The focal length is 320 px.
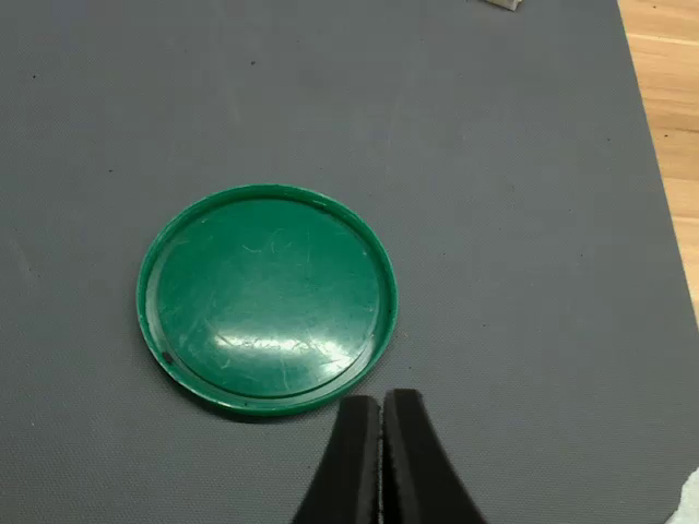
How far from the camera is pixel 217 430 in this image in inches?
5.37

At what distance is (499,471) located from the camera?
13.0 cm

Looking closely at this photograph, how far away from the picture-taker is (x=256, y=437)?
141mm

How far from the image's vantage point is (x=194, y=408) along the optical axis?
0.143 m

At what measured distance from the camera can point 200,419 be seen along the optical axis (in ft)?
0.454

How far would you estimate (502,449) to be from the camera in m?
0.148

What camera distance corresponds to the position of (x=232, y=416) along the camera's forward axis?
147mm

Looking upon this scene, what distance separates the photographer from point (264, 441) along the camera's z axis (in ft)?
0.461

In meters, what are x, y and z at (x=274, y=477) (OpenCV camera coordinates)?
(-0.043, 0.113, 0.120)

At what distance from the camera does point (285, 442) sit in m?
0.144

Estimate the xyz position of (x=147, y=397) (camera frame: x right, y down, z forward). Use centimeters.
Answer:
(-13.7, 8.5, 13.2)
